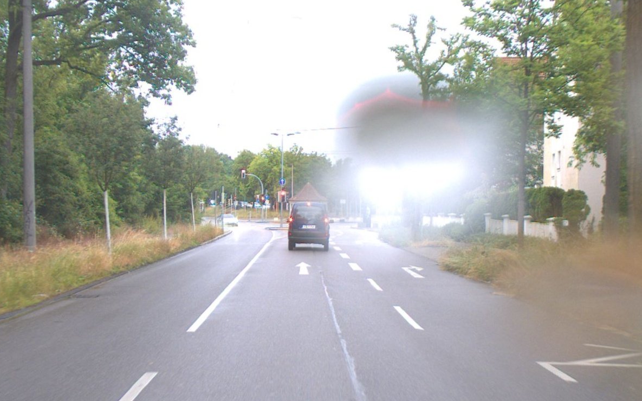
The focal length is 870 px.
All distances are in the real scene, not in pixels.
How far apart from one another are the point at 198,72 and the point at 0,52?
28.0ft

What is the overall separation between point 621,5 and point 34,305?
11.5 metres

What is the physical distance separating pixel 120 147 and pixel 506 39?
10.6 m

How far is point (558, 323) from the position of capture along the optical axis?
44.0 feet

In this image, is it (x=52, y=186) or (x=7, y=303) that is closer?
(x=7, y=303)

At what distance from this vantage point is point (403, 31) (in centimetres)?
4619

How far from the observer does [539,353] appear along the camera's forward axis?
10.4 metres

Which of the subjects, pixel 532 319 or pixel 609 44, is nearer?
pixel 532 319

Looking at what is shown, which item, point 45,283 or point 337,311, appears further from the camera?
point 45,283

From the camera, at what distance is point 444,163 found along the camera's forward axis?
41278 millimetres

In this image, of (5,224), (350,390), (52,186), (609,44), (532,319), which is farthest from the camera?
(52,186)

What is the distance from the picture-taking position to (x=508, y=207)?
42.1 metres

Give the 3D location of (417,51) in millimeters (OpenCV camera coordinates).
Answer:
(5063, -7459, 45978)

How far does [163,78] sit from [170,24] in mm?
3646

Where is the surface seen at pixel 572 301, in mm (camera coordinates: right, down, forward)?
(4291, 1635, 14911)

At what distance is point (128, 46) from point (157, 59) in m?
2.09

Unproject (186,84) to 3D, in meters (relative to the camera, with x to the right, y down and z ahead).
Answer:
(-5.78, -4.75, 37.68)

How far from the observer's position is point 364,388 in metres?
8.01

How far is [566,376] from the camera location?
890 cm

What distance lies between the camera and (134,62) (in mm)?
37560

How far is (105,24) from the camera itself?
122 ft

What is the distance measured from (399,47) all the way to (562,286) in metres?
28.3

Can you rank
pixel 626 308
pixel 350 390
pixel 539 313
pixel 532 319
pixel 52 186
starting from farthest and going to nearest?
1. pixel 52 186
2. pixel 539 313
3. pixel 532 319
4. pixel 626 308
5. pixel 350 390
